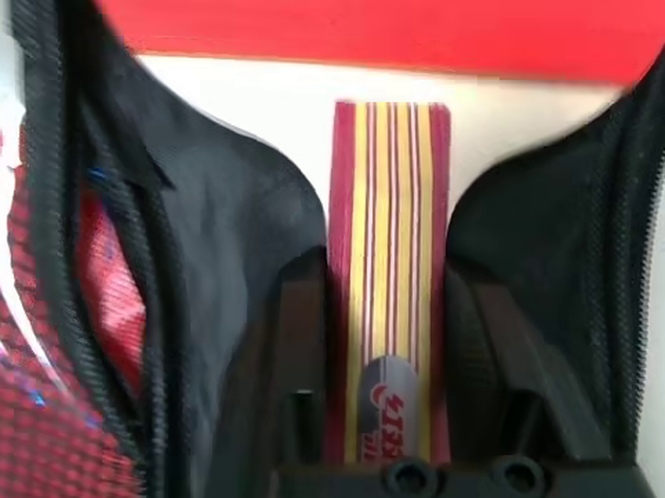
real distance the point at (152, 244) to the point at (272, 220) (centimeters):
3
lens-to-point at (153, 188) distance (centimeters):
13
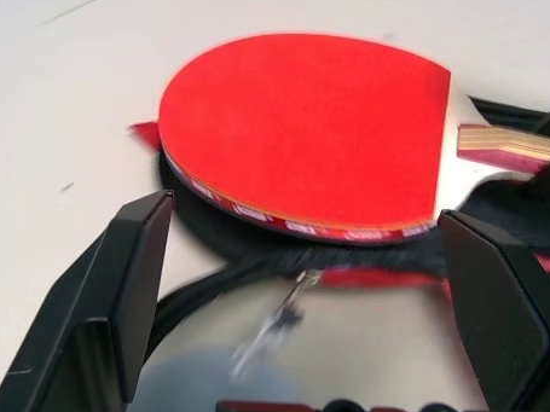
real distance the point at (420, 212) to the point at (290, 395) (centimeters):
10
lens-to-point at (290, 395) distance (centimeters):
20
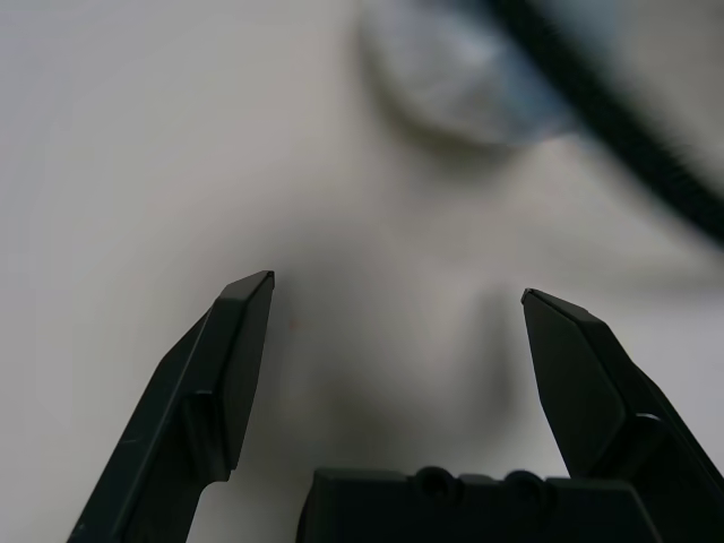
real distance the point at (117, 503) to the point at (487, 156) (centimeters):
14
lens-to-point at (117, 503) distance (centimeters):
6
